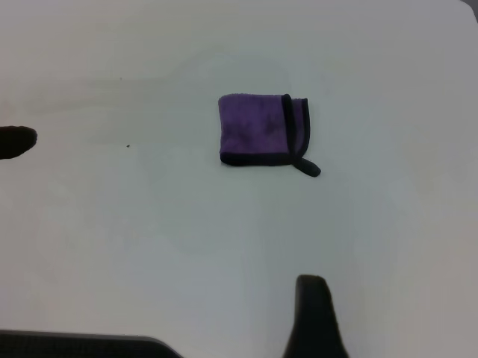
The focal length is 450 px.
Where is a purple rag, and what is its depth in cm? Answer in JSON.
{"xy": [266, 127], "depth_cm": 59.9}
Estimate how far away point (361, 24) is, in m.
0.723
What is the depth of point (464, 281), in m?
0.490
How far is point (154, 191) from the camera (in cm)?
55.7
